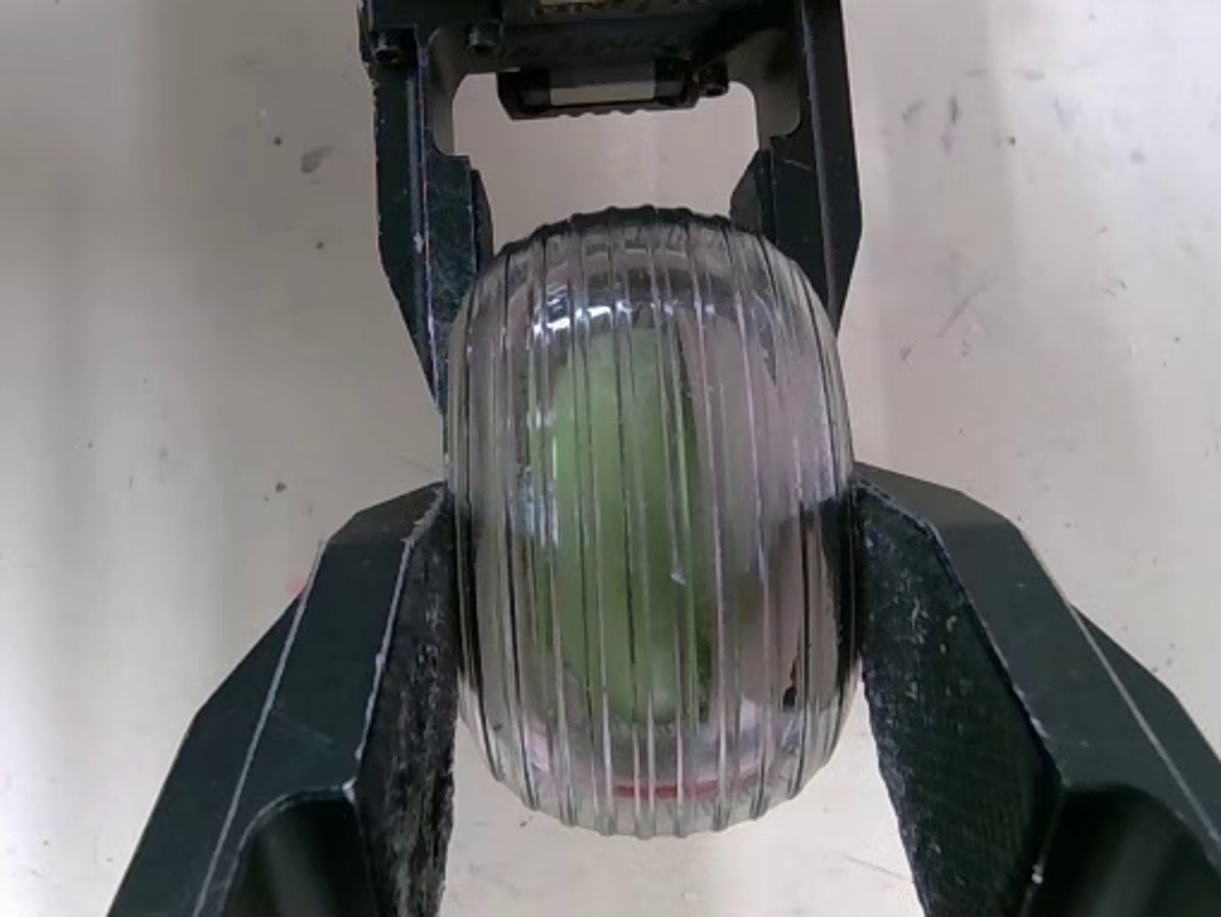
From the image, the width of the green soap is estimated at 14 mm.
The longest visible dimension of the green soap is 37 mm.
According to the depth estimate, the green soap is 86 mm from the camera.
